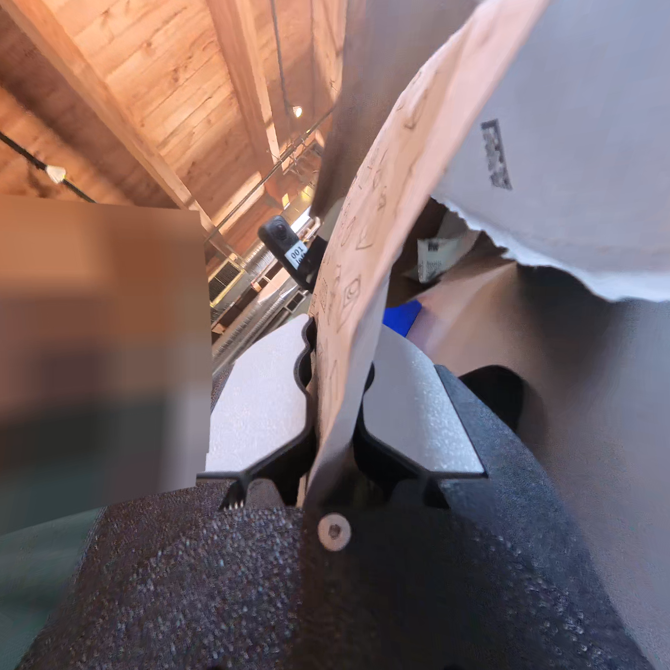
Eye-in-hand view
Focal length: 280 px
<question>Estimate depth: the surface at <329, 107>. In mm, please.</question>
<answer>3954 millimetres</answer>
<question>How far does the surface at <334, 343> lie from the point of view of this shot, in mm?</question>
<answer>82 millimetres</answer>
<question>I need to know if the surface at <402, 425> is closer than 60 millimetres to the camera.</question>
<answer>No</answer>
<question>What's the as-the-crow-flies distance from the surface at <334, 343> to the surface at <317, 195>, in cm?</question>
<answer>26.0 centimetres</answer>
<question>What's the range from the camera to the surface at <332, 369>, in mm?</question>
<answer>81 millimetres</answer>
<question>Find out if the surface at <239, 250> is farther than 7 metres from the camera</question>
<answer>No</answer>
